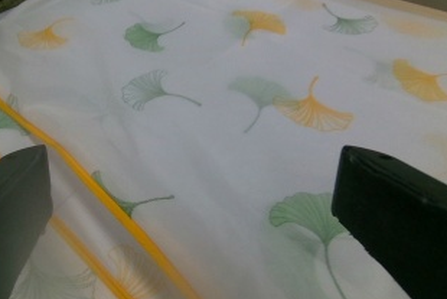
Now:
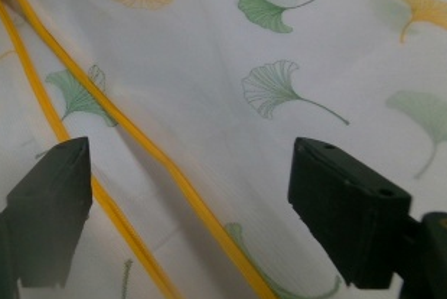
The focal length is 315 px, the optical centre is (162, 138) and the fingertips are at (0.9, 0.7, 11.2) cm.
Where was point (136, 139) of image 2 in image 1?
[42, 140]
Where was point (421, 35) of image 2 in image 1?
[257, 38]
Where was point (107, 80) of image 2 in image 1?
[19, 102]
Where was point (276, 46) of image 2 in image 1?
[151, 61]
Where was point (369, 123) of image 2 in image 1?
[216, 102]
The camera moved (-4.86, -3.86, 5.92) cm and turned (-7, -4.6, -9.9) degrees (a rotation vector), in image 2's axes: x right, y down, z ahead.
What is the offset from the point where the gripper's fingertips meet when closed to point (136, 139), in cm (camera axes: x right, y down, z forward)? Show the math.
In image 1: (42, 140)
Lens distortion: small
With the camera's turn undone = (42, 140) rotated by (7, 4.6, 9.9) degrees = (74, 84)
Shift in x = 74 - 136 = -62 px
Pixels from centre = 74 - 162 = -88 px
Depth = (focal length × move right - pixels from centre × move ahead) / shift = (315 × (-4.86) - (-88) × 5.92) / (-62) = (-1530.9 - (-520.96)) / (-62) = -1009.94 / (-62) = 16.3 cm
Right of the camera = (x - centre x) × depth / focal length = (136 - 162) × 16.3 / 315 = -1.3 cm
Down from the camera = (y - centre y) × depth / focal length = (139 - 138) × 16.3 / 315 = 0.1 cm
From the fingertips = (right, down, depth) - fingertips = (-1.3, 0.1, 16.3) - (0.9, 0.7, 11.2) = (-2.2, -0.6, 5.1) cm
Between the fingers? no
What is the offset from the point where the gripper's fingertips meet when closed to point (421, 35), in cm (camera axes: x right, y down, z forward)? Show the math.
In image 1: (257, 38)
Lens distortion: small
With the camera's turn undone = (257, 38) rotated by (7, 4.6, 9.9) degrees = (311, 12)
Shift in x = 311 - 421 = -110 px
Pixels from centre = 311 - 162 = 149 px
Depth = (focal length × move right - pixels from centre × move ahead) / shift = (315 × (-4.86) - 149 × 5.92) / (-110) = (-1530.9 - 882.08) / (-110) = -2412.98 / (-110) = 21.9 cm
Right of the camera ≈ 18.3 cm
Down from the camera ≈ -7.2 cm
From the fingertips = (right, down, depth) - fingertips = (18.3, -7.2, 21.9) - (0.9, 0.7, 11.2) = (17.4, -7.9, 10.7) cm
Between the fingers? no
